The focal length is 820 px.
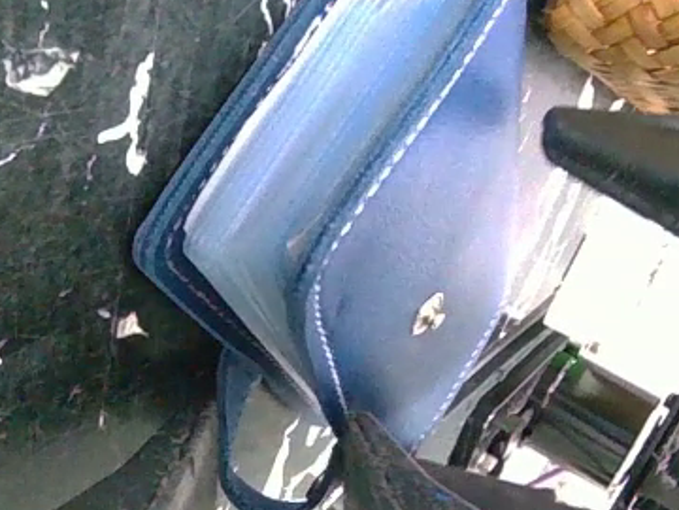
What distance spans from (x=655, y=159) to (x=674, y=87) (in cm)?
8.6

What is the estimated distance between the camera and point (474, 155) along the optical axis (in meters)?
0.132

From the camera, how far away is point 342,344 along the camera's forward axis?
12.5cm

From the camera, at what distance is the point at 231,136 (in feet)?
0.385

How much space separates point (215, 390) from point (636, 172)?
8.5 cm

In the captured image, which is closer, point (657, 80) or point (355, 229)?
point (355, 229)

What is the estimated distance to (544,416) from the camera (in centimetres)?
45.3

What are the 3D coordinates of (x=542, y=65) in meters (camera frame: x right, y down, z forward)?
(0.055, -0.051, 0.230)

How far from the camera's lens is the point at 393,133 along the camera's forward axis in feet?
0.371

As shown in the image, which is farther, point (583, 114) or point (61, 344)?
point (583, 114)

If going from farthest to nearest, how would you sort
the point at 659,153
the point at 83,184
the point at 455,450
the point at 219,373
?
the point at 455,450, the point at 219,373, the point at 659,153, the point at 83,184

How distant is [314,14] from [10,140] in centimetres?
5.1

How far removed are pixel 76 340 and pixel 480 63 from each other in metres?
0.070

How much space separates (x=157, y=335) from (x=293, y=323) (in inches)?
1.15

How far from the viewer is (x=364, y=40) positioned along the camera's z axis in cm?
12.0

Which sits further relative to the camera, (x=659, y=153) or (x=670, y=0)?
(x=670, y=0)

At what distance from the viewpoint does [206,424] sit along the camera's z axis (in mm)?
131

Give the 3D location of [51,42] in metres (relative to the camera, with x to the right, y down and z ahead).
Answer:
(-0.032, -0.023, 0.090)

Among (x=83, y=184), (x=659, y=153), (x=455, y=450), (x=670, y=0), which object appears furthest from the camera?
(x=455, y=450)

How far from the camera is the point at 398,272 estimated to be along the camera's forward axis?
0.423ft

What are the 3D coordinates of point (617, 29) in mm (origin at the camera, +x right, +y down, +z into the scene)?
(64, -51, 197)

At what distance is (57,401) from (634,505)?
36.5cm

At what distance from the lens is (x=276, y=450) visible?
0.199 m
